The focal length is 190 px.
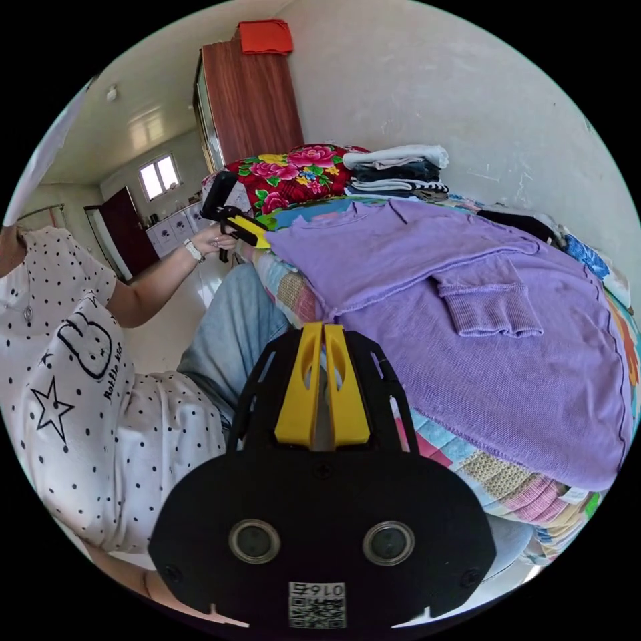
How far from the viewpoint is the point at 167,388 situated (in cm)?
21.8

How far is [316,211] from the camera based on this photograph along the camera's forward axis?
571 mm

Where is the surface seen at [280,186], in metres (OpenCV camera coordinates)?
(-0.172, -0.564, 0.635)

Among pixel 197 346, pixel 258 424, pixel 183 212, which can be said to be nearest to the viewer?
pixel 258 424

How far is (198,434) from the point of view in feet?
0.631

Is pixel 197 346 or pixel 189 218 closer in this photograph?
pixel 197 346

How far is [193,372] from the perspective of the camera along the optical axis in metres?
0.330

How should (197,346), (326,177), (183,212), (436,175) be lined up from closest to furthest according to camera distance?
(197,346) < (436,175) < (326,177) < (183,212)

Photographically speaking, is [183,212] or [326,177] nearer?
[326,177]

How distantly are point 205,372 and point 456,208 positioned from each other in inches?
36.53

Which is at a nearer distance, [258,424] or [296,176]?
[258,424]

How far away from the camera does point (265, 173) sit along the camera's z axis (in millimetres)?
656

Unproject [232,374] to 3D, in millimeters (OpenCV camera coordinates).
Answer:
(-190, 102, 361)

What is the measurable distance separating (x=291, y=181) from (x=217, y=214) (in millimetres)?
519

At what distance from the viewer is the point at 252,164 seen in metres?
0.691

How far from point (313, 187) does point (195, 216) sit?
3.754 m

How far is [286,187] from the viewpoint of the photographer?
0.643 meters

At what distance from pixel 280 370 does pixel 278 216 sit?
672 millimetres

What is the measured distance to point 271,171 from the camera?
0.681 metres

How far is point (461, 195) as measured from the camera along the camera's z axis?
25.16 inches

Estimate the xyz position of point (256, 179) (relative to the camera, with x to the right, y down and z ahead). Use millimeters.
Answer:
(-282, -611, 624)

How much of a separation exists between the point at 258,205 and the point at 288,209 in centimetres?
11.8

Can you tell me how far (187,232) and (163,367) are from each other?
3.557 m
